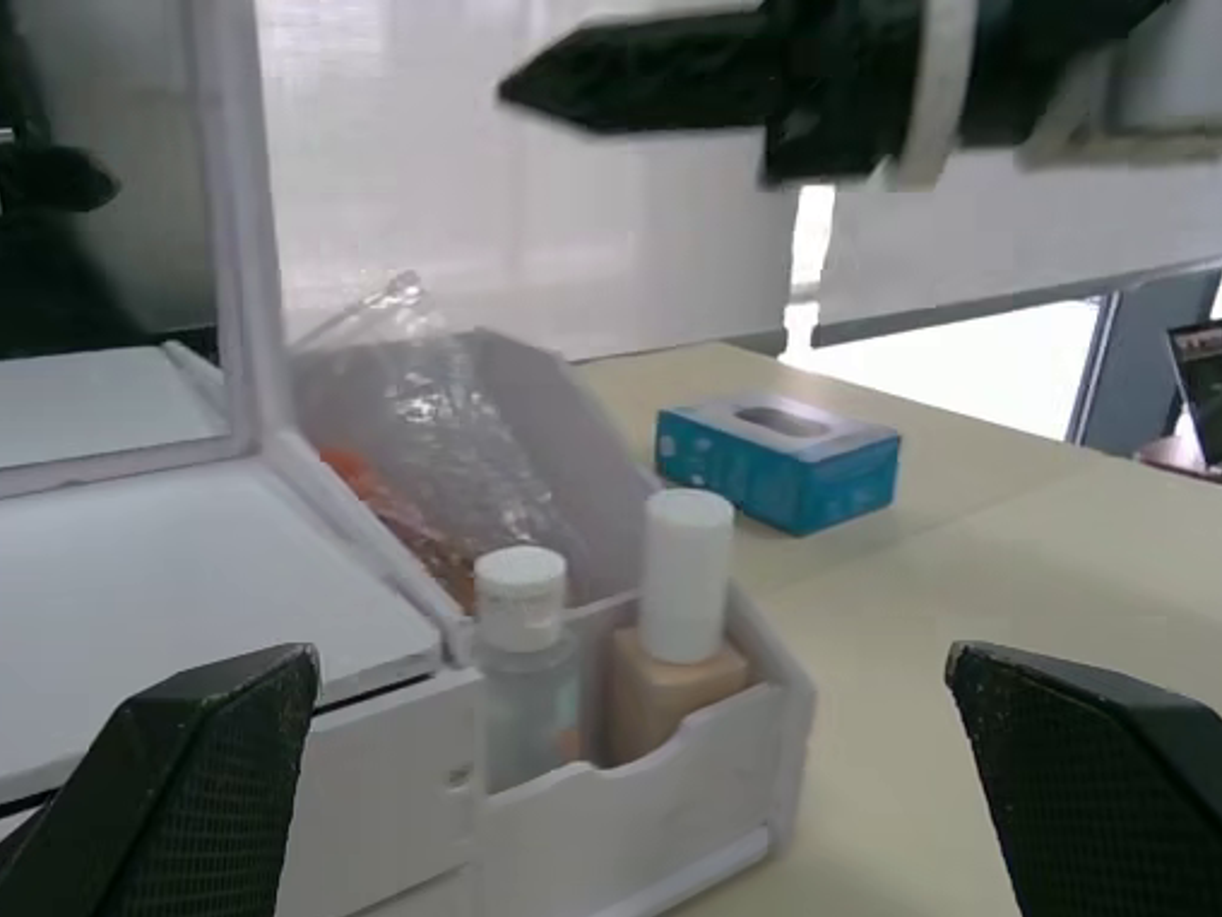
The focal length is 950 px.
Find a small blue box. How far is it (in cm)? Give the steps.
Pixel: (778, 458)
Opposite edges: (654, 426), (894, 497)
Apparent size = √((894 - 654)² + (497 - 426)²) = 250 px
Actual size ≈ 14.9 cm
Depth = focal length × actual size / apparent size = 950 × 14.9 / 250 = 56.6 cm
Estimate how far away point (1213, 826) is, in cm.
6.4
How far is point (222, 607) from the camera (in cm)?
21.0
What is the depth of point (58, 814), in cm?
6.7
